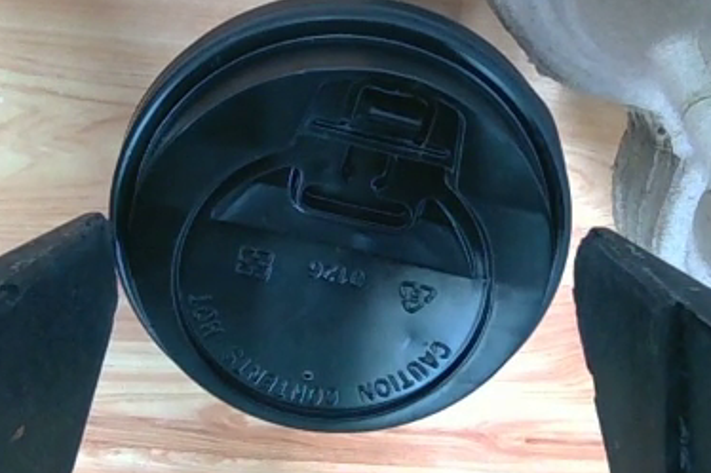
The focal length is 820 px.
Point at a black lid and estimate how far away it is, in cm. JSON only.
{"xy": [341, 189], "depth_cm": 14.4}
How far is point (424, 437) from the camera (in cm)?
29.4
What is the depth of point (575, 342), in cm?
28.1
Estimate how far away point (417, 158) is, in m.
0.142
